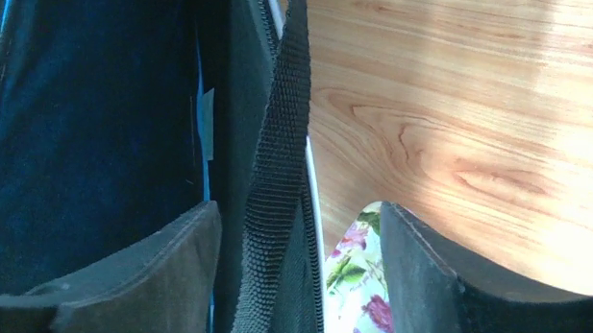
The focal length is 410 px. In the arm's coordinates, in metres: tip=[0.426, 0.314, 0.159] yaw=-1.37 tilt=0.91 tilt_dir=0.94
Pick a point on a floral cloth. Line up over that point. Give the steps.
Floral cloth: pixel (358, 326)
Going straight down, the gripper lands at: (283, 210)
Gap right in the picture: about -0.058 m (measured in the arm's xy plane; from this camera angle, the point appears right of the landing spot)
Gap up in the picture: about -0.156 m
Picture right, in the arm's axes = (cos(yaw), sin(yaw)) = (cos(-1.37), sin(-1.37)) = (0.199, -0.980)
Picture up, in the arm's axes = (-sin(yaw), cos(yaw)) = (0.980, 0.199)
Move = gap right * picture right + gap up * picture up = -0.058 * (0.199, -0.980) + (-0.156) * (0.980, 0.199) = (-0.164, 0.026) m
Goal = tip + move = (0.426, 0.314) + (-0.164, 0.026) = (0.262, 0.340) m
Distance to move = sqrt((-0.164)^2 + 0.026^2) = 0.166 m
Already lined up (within 0.02 m)? 0.166 >= 0.02, so no
